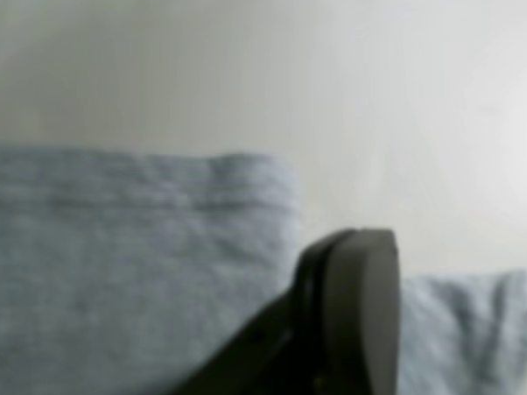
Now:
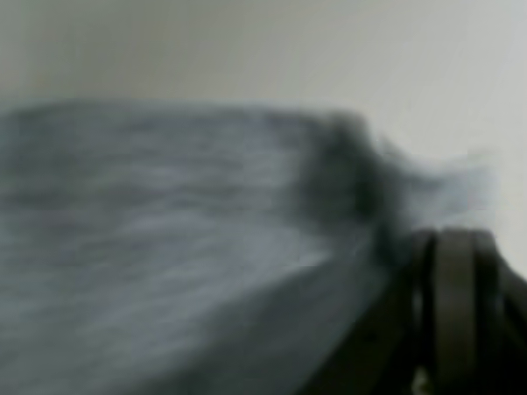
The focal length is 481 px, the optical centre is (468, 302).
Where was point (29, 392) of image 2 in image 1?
out of view
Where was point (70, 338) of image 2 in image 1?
out of view
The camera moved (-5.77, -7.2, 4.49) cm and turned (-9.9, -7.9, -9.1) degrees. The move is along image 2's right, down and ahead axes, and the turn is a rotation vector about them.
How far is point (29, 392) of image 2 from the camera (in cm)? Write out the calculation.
Match in image 1: out of view, so can't triangulate
Depth by eye ≈ 11.0 cm
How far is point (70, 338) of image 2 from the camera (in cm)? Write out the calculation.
Match in image 1: out of view, so can't triangulate
Depth by eye ≈ 11.1 cm
